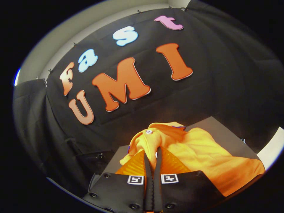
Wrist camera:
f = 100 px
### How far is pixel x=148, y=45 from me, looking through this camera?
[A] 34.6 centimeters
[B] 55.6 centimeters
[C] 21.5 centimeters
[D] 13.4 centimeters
B

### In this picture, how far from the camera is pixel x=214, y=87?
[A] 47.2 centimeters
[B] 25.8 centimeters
A

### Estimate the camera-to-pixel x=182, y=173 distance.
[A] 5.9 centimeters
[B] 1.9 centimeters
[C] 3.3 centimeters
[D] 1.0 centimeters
A

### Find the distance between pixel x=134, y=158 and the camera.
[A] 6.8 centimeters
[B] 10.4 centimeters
B

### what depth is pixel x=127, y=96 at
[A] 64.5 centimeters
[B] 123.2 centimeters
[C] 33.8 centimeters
A

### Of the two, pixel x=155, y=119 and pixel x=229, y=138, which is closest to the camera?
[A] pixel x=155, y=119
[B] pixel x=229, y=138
B

